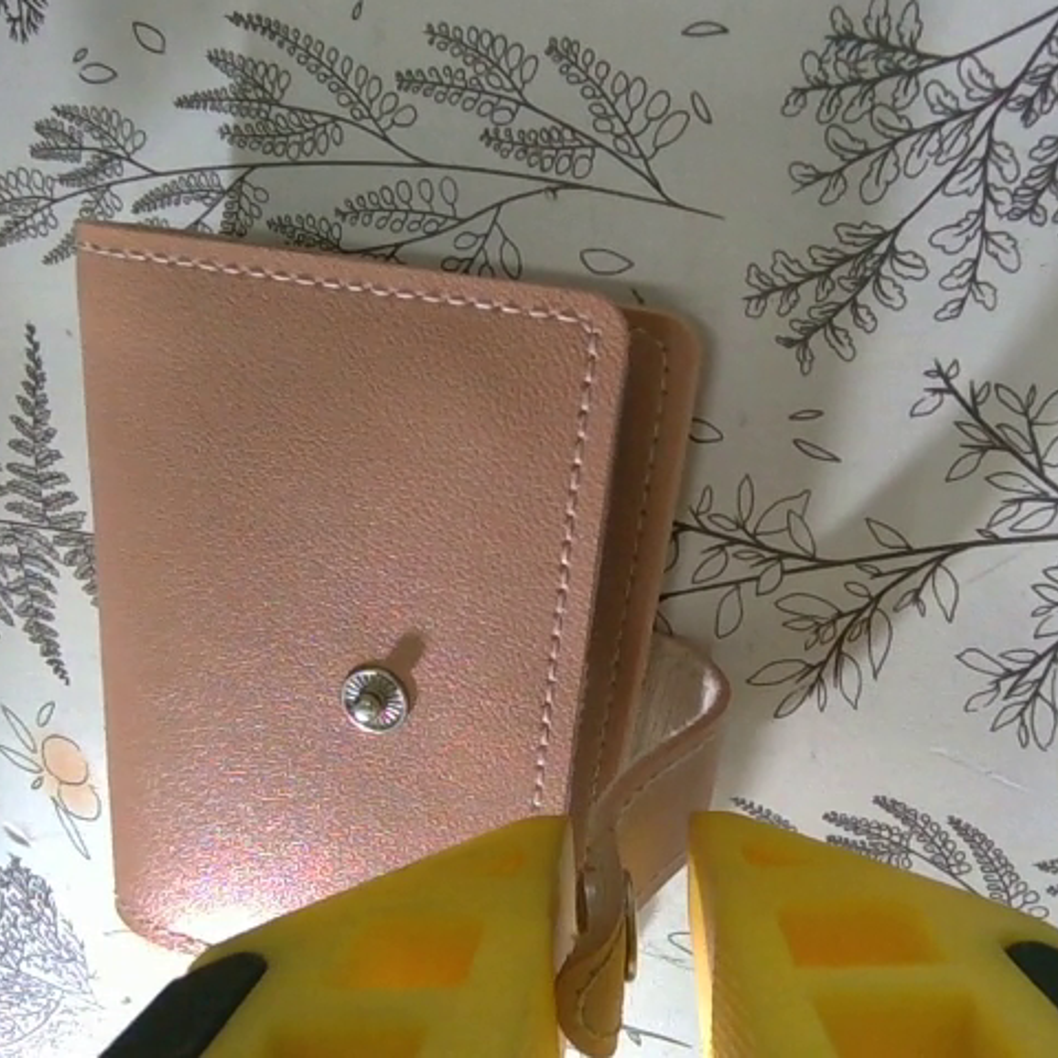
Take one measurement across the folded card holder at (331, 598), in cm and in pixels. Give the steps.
Actual span ≈ 8.5 cm
Opposite edges: (100, 602), (726, 690)
Span in the image = √((726 − 100)² + (690 − 602)²) = 632 px
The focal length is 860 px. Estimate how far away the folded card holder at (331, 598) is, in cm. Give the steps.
Depth = focal length × actual span / span in the image = 860 × 8.5 / 632 = 11.6 cm
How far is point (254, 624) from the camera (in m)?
0.110
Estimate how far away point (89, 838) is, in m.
0.160
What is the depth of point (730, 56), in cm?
9.5
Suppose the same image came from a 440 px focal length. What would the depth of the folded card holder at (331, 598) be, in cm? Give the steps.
Depth = focal length × actual span / span in the image = 440 × 8.5 / 632 = 5.9 cm
